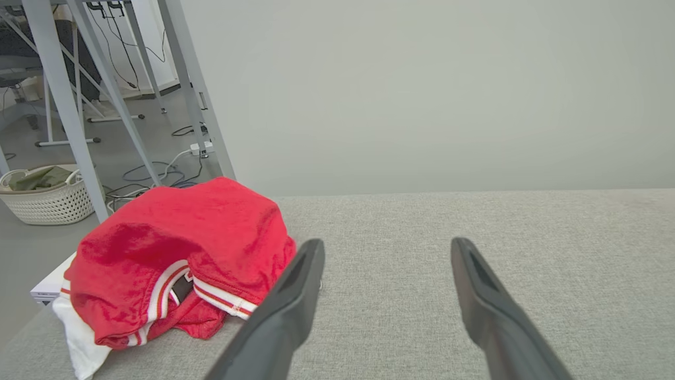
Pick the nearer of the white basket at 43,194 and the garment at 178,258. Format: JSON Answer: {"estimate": "garment"}
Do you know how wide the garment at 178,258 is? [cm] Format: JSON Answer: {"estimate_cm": 13.3}
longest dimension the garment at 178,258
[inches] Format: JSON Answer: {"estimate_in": 9.1}
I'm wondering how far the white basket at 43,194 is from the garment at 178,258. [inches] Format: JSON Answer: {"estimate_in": 46.4}
